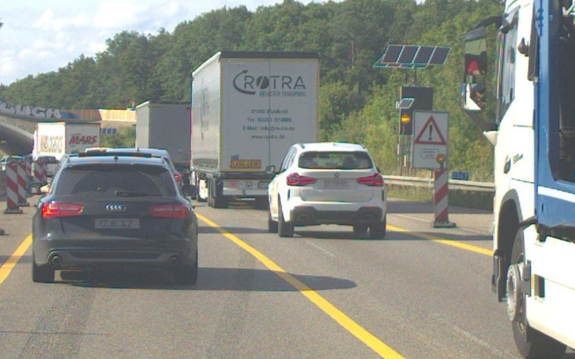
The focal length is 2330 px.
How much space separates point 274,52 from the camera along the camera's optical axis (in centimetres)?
5884

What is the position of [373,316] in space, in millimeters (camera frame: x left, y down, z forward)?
(-775, 1239, 21218)

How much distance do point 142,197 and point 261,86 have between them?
1352 inches

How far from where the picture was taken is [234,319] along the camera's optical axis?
20.1m

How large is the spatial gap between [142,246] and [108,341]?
22.4ft

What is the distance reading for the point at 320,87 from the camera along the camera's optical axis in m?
59.2

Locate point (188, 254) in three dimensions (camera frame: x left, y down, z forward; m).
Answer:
(1.06, 0.80, 24.90)

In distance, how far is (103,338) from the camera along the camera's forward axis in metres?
18.4

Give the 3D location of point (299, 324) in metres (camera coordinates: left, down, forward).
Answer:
(-0.11, 1.26, 20.30)

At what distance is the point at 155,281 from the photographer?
85.0 ft

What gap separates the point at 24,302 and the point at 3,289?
1787mm

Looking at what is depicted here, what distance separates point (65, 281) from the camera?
84.0ft

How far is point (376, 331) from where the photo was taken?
774 inches

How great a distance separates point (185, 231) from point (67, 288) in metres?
1.49

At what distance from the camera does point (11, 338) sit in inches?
713

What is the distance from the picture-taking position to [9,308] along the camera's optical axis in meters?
21.1

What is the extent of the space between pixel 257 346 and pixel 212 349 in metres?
0.49

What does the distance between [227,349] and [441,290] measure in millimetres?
7959
